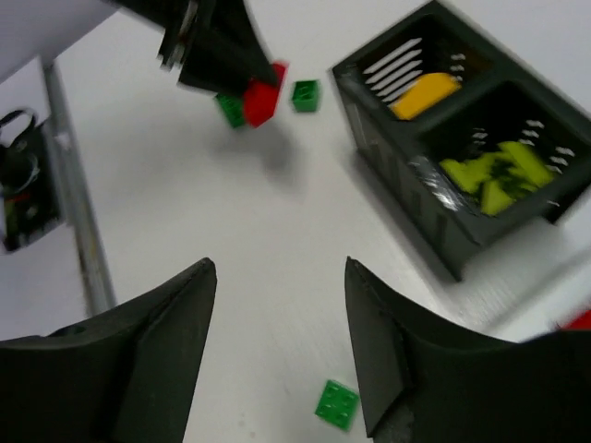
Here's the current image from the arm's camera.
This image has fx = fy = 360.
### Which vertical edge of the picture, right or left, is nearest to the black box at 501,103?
right

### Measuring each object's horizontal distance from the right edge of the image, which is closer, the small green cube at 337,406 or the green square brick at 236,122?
the small green cube

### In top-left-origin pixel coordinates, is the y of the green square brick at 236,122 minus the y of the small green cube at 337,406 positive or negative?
negative

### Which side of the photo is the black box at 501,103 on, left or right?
right

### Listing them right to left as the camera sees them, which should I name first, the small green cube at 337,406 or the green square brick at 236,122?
the small green cube

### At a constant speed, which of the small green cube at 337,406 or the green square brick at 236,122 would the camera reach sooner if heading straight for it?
the small green cube

